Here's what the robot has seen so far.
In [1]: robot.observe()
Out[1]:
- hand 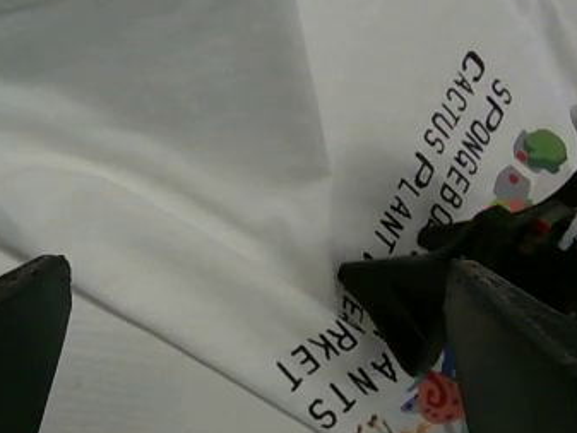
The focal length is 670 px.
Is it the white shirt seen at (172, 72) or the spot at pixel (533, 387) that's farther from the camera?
the white shirt seen at (172, 72)

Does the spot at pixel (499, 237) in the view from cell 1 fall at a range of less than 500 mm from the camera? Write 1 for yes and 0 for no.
1

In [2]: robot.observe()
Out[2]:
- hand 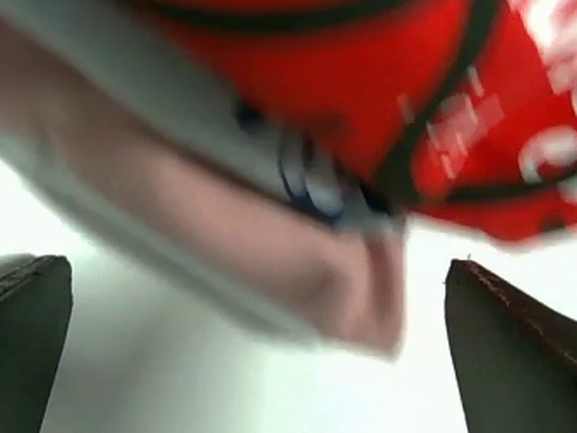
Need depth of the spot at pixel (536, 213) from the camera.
156 mm

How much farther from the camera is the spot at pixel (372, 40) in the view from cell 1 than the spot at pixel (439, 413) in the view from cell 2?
178 mm

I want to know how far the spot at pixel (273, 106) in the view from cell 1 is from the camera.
346 mm

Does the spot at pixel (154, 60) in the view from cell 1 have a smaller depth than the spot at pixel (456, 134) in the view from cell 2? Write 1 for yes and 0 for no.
0

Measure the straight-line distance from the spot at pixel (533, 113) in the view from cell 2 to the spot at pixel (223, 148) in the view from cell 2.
61 mm

